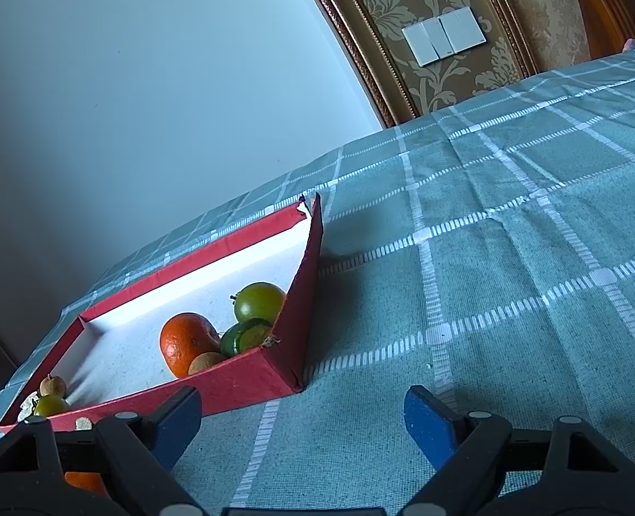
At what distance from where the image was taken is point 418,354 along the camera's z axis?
0.189 metres

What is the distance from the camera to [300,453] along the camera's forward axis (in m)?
0.169

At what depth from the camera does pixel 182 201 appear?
0.920 metres

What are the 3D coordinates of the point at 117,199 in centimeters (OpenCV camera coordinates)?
(-47.1, -14.6, 90.2)

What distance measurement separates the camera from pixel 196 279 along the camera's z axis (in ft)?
1.304

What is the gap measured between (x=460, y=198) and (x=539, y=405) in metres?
0.204

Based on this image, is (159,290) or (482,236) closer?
(482,236)

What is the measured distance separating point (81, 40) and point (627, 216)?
1037mm

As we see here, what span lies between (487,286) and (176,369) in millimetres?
187

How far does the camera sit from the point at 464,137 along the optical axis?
430mm

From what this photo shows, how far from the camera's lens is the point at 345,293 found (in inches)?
10.60

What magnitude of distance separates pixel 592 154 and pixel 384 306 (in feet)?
0.698

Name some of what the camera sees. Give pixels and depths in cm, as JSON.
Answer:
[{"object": "tray", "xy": [252, 384], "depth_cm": 20.4}]

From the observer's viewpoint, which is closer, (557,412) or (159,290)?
(557,412)

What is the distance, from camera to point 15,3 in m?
0.682

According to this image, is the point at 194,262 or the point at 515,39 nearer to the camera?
the point at 194,262

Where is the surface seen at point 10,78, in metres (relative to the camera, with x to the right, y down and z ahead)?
(-0.750, -0.471, 0.752)

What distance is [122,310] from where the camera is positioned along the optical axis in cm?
42.7
